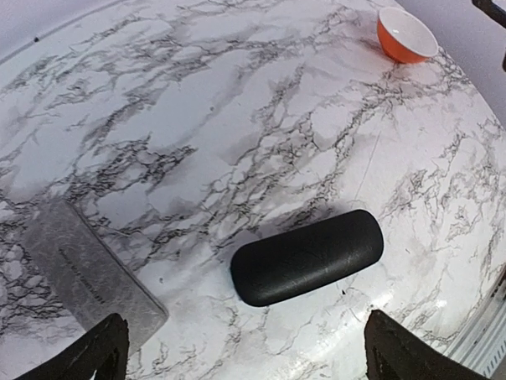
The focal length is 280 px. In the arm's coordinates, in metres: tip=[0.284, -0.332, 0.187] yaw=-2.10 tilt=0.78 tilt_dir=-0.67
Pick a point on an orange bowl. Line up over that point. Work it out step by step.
Orange bowl: pixel (406, 49)
Going straight down, the gripper lands at: (223, 300)
Offset right in the picture ≈ 0.267 m
Offset up in the picture ≈ 0.320 m
Picture right, in the arm's axes = (cos(yaw), sin(yaw)) = (cos(-2.10), sin(-2.10)) = (-0.505, -0.863)
Picture up, in the arm's axes = (-sin(yaw), cos(yaw)) = (0.863, -0.505)
Move = offset right * picture right + offset up * picture up = 0.267 * (-0.505, -0.863) + 0.320 * (0.863, -0.505) = (0.141, -0.392) m
Goal = tip + move = (0.284, -0.332) + (0.141, -0.392) = (0.425, -0.724) m
Distance to move = sqrt(0.141^2 + (-0.392)^2) = 0.417 m
Lined up before the move (within 0.02 m)? 0.417 >= 0.02, so no
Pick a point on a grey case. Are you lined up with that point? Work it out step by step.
Grey case: pixel (93, 283)
Going straight down, the gripper lands at: (223, 300)
Offset right in the picture ≈ -0.117 m
Offset up in the picture ≈ 0.010 m
Picture right, in the arm's axes = (cos(yaw), sin(yaw)) = (cos(-2.10), sin(-2.10)) = (-0.505, -0.863)
Picture up, in the arm's axes = (-sin(yaw), cos(yaw)) = (0.863, -0.505)
Move = offset right * picture right + offset up * picture up = -0.117 * (-0.505, -0.863) + 0.010 * (0.863, -0.505) = (0.068, 0.096) m
Goal = tip + move = (0.284, -0.332) + (0.068, 0.096) = (0.352, -0.236) m
Distance to move = sqrt(0.068^2 + 0.096^2) = 0.118 m
Lined up (within 0.02 m)? 0.118 >= 0.02, so no
